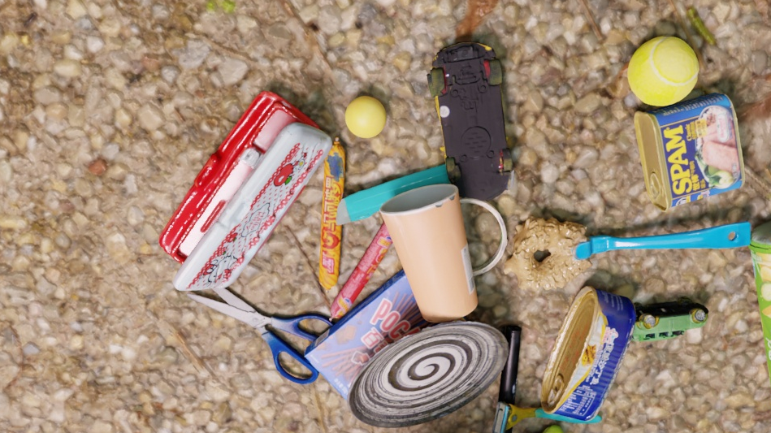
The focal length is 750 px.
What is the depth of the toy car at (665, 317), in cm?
80.4
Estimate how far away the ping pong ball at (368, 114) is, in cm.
72.7
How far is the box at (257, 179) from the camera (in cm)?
71.8
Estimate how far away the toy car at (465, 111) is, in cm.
73.2
